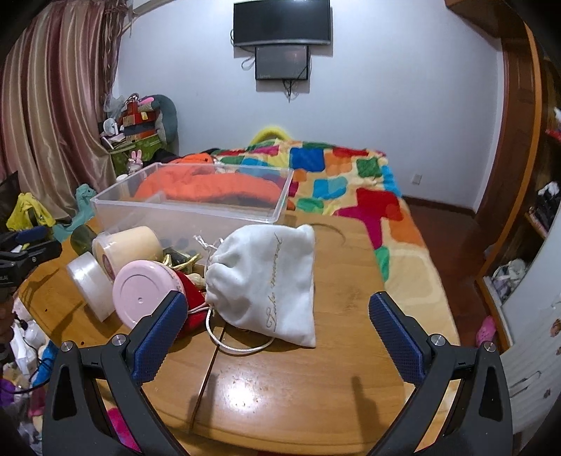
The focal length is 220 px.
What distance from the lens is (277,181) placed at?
332 millimetres

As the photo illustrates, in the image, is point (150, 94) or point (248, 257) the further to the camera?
point (150, 94)

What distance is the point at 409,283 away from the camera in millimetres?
385

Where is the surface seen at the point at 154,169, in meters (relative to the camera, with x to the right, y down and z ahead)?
(-0.223, -0.116, 0.339)

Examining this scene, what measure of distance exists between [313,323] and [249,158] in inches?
31.27

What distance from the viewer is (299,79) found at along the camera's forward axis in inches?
52.06

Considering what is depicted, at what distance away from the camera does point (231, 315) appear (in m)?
0.158

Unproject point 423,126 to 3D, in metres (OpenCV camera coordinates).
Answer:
(1.224, -0.891, 1.336)

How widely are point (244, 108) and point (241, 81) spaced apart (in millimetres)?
241

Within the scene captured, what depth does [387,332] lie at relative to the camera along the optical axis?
0.267 feet

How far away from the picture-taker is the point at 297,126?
1.583 meters

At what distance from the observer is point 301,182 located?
0.783m

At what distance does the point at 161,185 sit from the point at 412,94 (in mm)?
1852

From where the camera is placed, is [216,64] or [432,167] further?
[432,167]

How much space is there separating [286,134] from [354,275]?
1631mm

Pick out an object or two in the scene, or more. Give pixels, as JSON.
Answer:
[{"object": "cord", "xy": [241, 350]}]

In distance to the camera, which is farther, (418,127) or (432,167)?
(432,167)

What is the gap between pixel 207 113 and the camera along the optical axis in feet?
5.234
